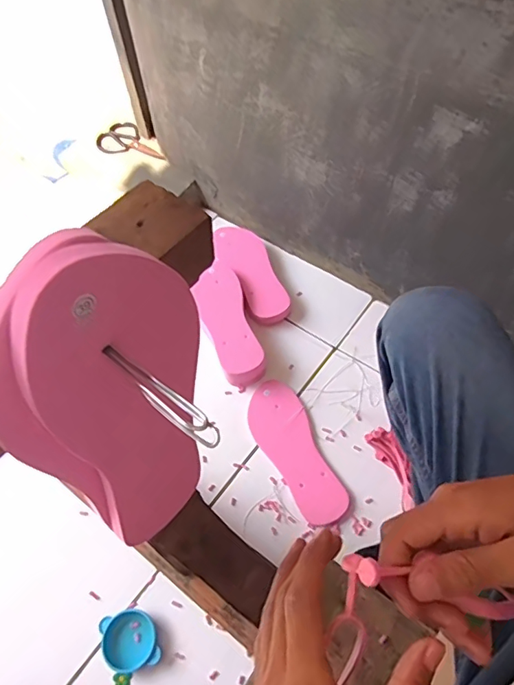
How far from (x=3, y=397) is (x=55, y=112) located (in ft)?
5.63

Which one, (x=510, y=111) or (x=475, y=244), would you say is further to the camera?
(x=475, y=244)

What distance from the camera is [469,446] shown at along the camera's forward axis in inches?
16.20

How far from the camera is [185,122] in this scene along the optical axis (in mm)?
935

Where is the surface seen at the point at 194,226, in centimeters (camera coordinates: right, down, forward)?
(-3.6, -6.5, 27.9)

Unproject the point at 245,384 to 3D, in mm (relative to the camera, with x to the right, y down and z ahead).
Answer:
(-19, 72, 847)

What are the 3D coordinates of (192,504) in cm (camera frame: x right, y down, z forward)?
(-6.6, 16.5, 50.3)

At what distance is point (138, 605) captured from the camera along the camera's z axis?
2.223 ft

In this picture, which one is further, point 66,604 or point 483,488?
point 66,604

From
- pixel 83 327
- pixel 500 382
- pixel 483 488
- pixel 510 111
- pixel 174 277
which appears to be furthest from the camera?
pixel 510 111

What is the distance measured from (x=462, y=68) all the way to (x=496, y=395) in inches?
15.09

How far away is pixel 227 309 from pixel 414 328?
0.48m

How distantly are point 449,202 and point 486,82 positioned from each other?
0.557 ft

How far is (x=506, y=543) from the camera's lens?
25.4 centimetres

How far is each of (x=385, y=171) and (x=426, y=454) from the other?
450 mm

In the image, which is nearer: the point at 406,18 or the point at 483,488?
the point at 483,488

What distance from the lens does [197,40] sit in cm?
77.8

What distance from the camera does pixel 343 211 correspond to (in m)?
0.83

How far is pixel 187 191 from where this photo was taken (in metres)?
1.06

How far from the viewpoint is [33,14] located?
5.779ft

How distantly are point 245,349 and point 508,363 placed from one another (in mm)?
473

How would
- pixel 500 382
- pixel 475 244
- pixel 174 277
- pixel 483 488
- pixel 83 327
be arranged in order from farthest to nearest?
pixel 475 244
pixel 500 382
pixel 483 488
pixel 174 277
pixel 83 327

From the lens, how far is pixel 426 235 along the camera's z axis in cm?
75.5
